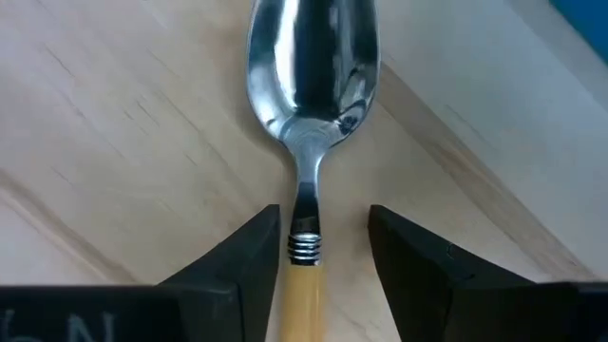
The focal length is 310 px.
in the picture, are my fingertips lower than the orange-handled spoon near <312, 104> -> yes
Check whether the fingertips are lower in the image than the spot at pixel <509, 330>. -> no
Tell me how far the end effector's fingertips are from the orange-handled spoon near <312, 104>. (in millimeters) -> 41 millimeters
